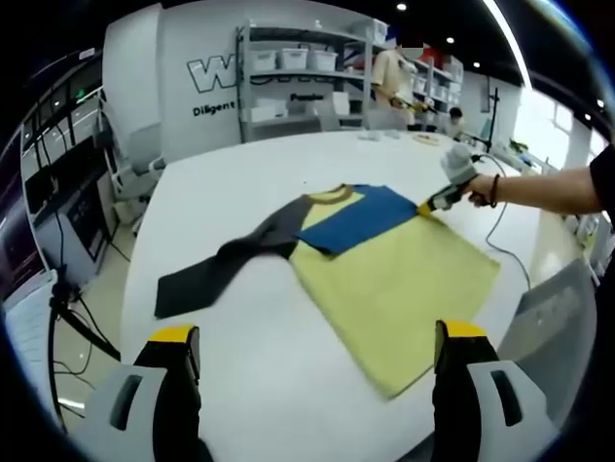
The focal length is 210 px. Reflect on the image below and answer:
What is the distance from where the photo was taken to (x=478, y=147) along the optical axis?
134.0 cm

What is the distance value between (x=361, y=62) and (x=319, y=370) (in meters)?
2.97

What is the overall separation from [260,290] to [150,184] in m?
1.80

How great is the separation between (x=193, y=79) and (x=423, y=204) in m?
2.64

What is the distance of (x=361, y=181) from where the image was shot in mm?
580

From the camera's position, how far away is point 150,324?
226mm

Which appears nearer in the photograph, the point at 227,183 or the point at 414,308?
the point at 414,308

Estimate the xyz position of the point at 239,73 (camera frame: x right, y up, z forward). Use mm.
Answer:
(-821, 1864, 1841)

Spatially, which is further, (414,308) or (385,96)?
(385,96)

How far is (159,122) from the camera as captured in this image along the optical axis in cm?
138.7

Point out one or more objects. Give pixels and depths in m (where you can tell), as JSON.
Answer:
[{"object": "white table", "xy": [240, 192], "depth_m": 0.534}, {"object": "cable", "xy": [504, 208]}, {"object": "dark grey sleeve", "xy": [216, 270], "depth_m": 0.316}, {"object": "yellow shirt", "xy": [396, 285], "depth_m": 0.290}]

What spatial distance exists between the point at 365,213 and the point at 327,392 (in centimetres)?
35.4

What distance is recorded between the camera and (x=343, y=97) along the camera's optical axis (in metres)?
2.16

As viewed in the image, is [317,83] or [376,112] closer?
[376,112]

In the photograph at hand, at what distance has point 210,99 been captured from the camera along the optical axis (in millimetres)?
1915

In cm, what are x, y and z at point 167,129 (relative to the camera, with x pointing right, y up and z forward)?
(-166.9, 120.0, 182.3)

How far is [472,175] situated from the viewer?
299mm

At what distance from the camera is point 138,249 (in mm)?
355
